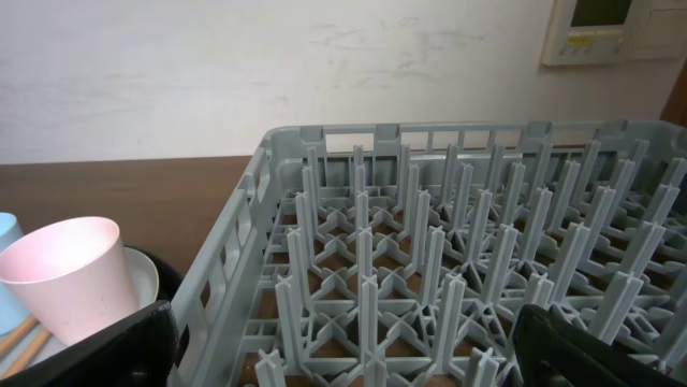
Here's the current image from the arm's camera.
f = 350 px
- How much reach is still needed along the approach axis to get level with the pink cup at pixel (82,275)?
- around 12.1 centimeters
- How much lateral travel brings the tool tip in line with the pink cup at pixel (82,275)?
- 18.0 centimeters left
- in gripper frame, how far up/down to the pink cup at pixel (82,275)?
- 8.0 centimeters down
